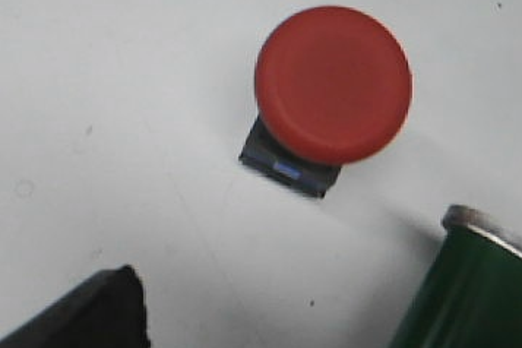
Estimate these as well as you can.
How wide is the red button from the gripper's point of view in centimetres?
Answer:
4 cm
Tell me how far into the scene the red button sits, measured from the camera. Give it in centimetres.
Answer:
17 cm
